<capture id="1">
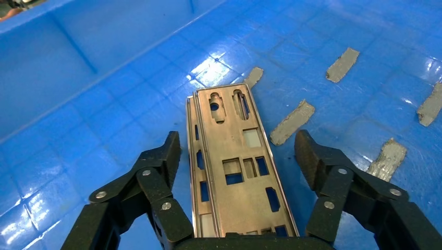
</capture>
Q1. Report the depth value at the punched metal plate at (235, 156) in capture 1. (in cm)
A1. 15.8 cm

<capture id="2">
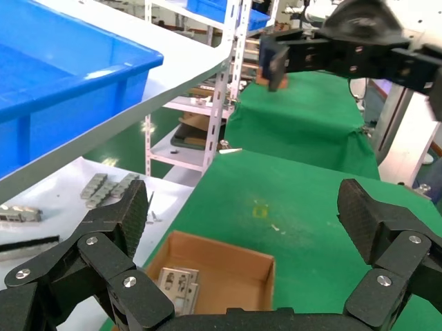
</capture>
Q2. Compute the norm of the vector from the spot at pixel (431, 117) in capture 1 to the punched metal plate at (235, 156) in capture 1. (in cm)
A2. 14.7 cm

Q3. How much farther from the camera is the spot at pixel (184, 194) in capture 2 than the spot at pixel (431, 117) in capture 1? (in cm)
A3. 69.4 cm

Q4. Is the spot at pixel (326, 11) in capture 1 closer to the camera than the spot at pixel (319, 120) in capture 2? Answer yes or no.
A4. yes

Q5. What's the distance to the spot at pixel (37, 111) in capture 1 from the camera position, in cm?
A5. 19.3 cm

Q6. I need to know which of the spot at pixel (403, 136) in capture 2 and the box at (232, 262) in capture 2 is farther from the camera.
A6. the spot at pixel (403, 136) in capture 2

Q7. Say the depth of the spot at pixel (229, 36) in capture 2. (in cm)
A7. 69.6 cm

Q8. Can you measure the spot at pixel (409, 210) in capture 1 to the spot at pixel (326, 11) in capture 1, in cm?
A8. 22.0 cm

